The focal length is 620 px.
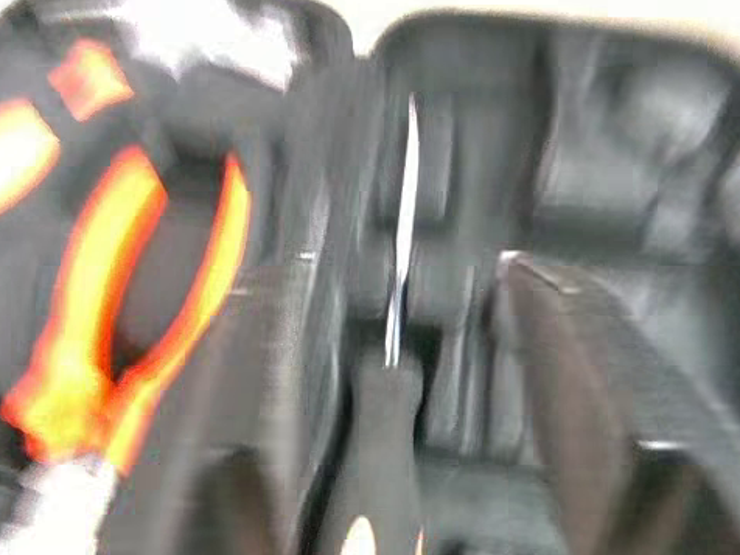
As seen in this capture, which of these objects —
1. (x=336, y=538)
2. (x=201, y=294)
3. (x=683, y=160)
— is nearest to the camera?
(x=336, y=538)

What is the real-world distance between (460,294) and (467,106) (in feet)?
0.24

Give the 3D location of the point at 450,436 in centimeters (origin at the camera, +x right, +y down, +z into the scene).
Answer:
(2.0, 3.9, 15.4)

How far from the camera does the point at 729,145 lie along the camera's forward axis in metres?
0.20

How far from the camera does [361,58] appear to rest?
207 millimetres

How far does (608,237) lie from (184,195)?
130mm

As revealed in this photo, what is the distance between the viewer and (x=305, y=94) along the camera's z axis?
202mm

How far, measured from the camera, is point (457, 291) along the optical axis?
6.65 inches

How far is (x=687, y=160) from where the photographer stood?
20.0 cm

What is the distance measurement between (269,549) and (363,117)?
0.482 ft

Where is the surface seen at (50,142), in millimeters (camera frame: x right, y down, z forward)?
(-98, -42, 184)

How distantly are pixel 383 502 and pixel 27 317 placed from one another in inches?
4.04

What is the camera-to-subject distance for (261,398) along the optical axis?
0.07m

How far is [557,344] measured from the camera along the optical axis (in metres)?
0.08

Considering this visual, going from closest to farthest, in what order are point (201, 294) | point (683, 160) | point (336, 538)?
point (336, 538), point (201, 294), point (683, 160)

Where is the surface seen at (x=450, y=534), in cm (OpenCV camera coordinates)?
(1.8, 5.9, 14.4)

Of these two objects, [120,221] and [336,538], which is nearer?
[336,538]

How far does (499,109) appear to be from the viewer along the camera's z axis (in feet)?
0.67

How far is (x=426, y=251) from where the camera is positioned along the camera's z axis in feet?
0.58

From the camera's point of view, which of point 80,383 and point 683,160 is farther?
point 683,160

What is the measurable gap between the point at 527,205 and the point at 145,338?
0.381 ft

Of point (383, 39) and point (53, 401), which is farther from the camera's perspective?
point (383, 39)

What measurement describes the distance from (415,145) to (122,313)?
0.10m
